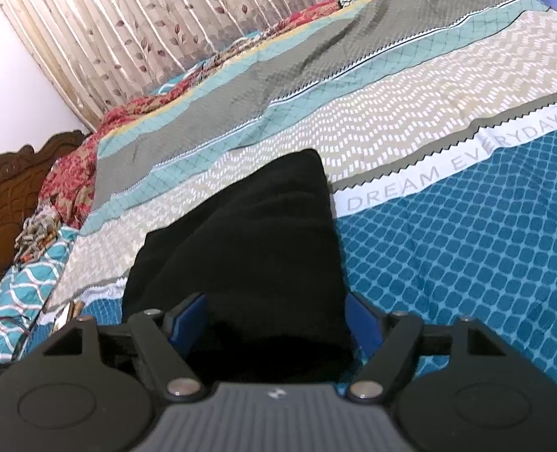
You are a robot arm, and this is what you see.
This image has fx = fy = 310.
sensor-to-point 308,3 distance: 1.052 meters.
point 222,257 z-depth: 0.208 meters.
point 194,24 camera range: 1.107 meters.
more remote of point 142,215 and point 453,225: Point 142,215.
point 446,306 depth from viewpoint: 0.159 meters.
